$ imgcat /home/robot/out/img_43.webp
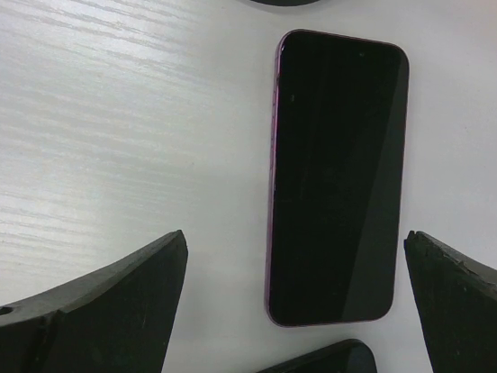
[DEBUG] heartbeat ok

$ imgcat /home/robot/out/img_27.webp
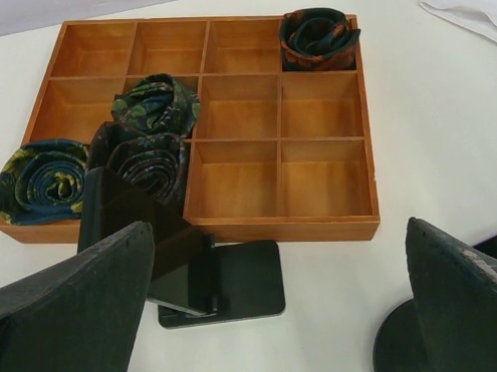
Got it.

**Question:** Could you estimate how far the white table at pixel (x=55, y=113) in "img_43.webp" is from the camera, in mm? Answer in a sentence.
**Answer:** The white table at pixel (x=55, y=113) in "img_43.webp" is at a depth of 178 mm.

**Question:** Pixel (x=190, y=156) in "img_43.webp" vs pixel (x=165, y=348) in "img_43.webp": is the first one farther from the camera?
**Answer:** yes

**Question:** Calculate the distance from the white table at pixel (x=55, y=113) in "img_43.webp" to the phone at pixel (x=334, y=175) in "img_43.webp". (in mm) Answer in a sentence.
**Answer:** Measured point to point, the white table at pixel (x=55, y=113) in "img_43.webp" and the phone at pixel (x=334, y=175) in "img_43.webp" are 128 mm apart.

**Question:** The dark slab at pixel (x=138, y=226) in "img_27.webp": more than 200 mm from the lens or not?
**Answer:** no

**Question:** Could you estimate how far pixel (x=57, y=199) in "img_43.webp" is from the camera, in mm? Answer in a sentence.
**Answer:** The distance from the camera to pixel (x=57, y=199) in "img_43.webp" is 179 mm.

